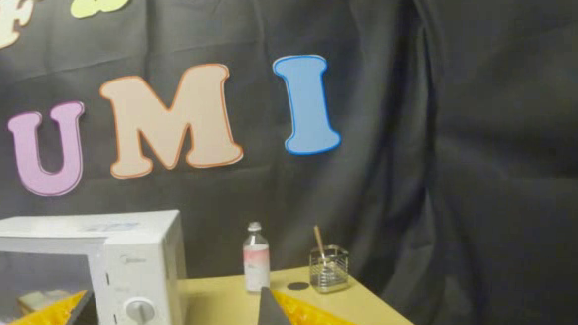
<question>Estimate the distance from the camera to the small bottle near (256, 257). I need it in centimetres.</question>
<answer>73.4 cm</answer>
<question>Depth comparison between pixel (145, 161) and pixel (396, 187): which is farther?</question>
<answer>pixel (396, 187)</answer>
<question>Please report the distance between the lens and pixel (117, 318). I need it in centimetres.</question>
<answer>34.7 cm</answer>
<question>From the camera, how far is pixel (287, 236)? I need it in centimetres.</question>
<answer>88.7 cm</answer>
